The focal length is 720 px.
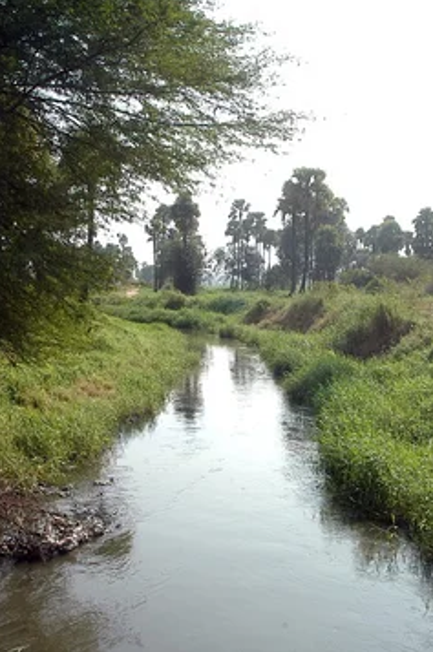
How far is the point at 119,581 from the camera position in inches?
314

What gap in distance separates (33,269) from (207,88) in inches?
145

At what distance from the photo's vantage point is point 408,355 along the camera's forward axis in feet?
65.5

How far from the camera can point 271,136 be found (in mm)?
10901

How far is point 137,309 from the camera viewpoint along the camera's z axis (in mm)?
54514

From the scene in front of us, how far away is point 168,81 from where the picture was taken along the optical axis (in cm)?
977

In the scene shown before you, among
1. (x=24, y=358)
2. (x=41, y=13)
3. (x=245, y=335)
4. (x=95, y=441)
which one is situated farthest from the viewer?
(x=245, y=335)

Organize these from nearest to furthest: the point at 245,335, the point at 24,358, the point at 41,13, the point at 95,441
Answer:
1. the point at 41,13
2. the point at 24,358
3. the point at 95,441
4. the point at 245,335

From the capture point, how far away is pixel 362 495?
10.9 meters

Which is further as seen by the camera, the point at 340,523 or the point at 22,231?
the point at 340,523

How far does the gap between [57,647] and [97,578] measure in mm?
1575

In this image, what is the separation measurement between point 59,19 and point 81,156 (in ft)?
6.42

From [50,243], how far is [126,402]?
32.0 ft

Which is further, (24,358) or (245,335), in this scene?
(245,335)

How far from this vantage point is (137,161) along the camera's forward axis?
1041cm

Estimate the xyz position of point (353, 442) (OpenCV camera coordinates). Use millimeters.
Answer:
(2374, 2026, 12363)

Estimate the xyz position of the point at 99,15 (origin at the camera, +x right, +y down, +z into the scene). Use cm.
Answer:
(-131, -350, 827)

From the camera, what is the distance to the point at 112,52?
8.84m

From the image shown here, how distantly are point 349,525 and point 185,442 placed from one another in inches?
234

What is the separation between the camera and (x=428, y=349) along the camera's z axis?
1898cm

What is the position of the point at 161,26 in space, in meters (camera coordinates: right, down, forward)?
(-0.64, -3.55, 8.67)

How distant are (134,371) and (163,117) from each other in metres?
13.2

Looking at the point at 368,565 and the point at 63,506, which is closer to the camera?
the point at 368,565
